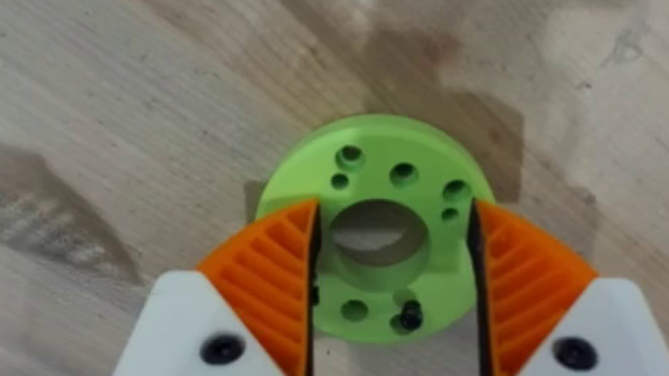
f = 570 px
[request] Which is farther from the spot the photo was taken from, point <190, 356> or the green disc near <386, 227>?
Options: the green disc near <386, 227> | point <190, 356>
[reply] the green disc near <386, 227>
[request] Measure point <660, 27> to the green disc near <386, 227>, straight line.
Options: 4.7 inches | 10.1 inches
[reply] 4.7 inches
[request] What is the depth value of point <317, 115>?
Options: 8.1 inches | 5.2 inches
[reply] 8.1 inches
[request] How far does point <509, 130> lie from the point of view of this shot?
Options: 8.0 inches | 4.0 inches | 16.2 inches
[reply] 8.0 inches
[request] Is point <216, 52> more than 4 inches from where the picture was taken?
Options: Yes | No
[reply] Yes
